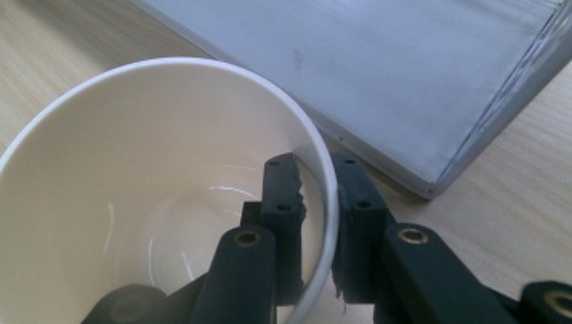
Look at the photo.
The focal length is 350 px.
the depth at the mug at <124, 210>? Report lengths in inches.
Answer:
6.3
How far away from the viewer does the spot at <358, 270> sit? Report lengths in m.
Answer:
0.078
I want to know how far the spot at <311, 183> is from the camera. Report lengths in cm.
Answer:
10.3
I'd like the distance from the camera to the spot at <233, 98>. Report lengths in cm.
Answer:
13.2
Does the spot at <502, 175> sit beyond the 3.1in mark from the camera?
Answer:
yes
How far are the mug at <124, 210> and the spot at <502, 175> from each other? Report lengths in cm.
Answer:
18.7
